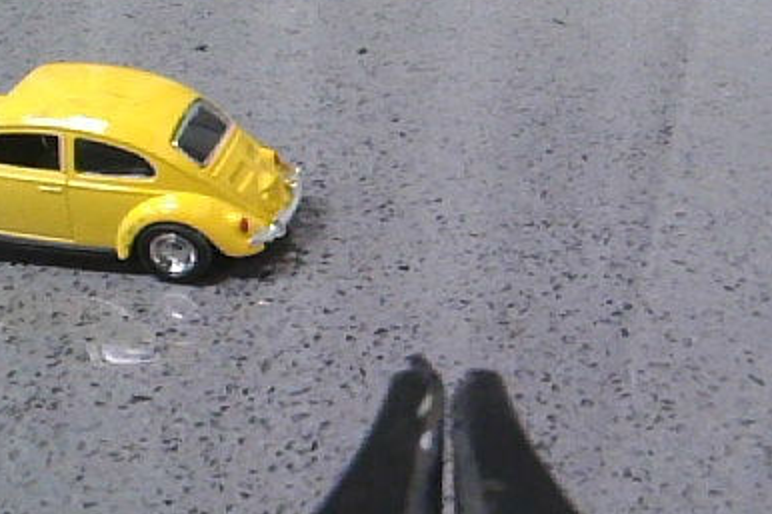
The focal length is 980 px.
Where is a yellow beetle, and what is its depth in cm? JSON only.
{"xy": [93, 155], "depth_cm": 23.4}
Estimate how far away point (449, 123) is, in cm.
33.3
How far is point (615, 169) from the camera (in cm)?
31.3
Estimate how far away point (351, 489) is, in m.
0.085
